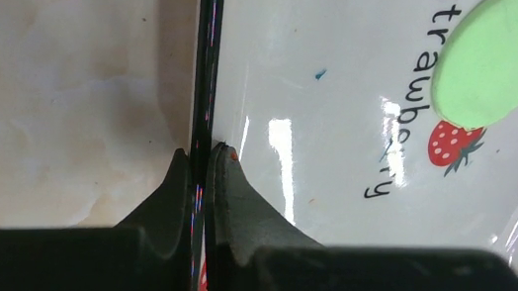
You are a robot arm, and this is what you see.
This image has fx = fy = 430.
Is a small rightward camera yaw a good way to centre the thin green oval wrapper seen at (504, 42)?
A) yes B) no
A) yes
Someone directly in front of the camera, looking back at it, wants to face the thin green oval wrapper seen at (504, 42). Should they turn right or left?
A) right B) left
B) left
